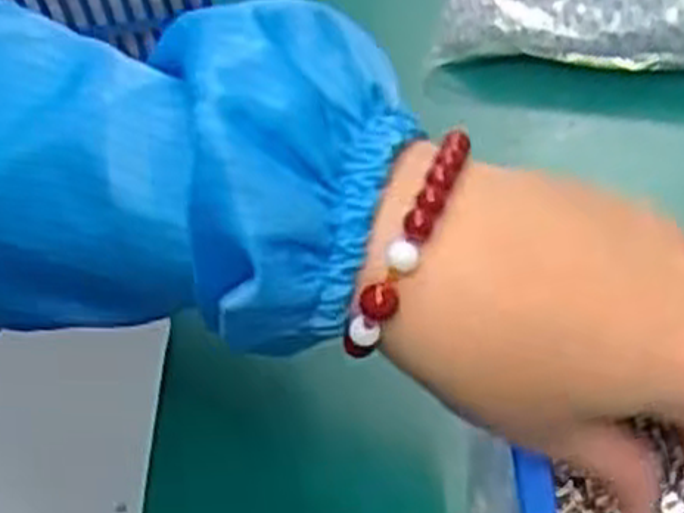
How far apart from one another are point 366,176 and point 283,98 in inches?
1.10

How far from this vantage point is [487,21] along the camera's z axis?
0.516 m

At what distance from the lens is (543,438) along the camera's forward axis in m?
0.320

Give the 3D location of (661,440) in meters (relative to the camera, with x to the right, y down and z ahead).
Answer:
(0.110, 0.063, 0.389)

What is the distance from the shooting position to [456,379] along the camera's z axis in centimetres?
30.3

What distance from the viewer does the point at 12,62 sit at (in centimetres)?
34.1

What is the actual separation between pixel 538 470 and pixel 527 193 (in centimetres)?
8.5

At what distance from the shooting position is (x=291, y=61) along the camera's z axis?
0.945ft

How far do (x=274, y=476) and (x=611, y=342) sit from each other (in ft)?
0.639

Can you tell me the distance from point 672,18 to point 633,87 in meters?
0.033

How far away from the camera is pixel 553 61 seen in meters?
0.513

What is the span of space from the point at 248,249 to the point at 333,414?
197 millimetres

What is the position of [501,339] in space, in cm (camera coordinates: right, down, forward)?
(4.1, 2.1, 29.2)

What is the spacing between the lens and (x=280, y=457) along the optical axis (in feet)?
1.483

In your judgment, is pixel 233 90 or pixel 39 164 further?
pixel 39 164

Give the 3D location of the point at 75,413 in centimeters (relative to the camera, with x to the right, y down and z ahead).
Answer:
(-27.8, 16.6, 123.8)

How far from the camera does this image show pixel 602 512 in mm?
376

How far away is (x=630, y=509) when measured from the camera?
14.88 inches

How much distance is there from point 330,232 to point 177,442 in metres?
0.189

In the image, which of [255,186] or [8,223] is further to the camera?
[8,223]
